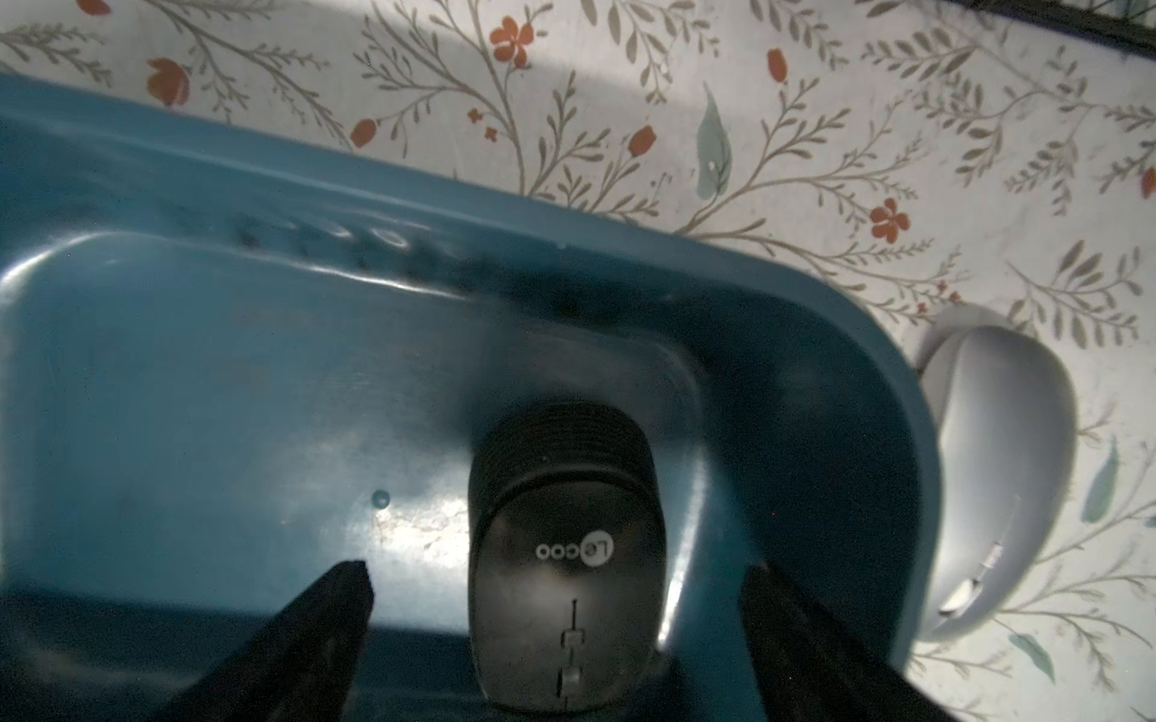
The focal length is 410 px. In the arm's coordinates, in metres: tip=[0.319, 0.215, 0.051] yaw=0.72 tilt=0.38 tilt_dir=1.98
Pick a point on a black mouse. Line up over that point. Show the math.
Black mouse: at (566, 549)
Spot straight below the gripper: (558, 561)
Error right in the image ~ 0.002 m
Error up in the image ~ 0.002 m
Image right, in the arm's axes = (cos(yaw), sin(yaw)) = (cos(0.72), sin(0.72)) = (0.752, 0.659)
Image up, in the arm's axes = (-sin(yaw), cos(yaw)) = (-0.659, 0.752)
Move = error right * image right + error up * image up = 0.002 * (0.752, 0.659) + 0.002 * (-0.659, 0.752) = (0.000, 0.003) m
Goal = tip + move = (0.319, 0.215) + (0.000, 0.003) = (0.319, 0.218) m
Length of the move = sqrt(0.000**2 + 0.003**2) = 0.003 m
Lined up before the move (within 0.02 m)? 0.003 < 0.02, so yes
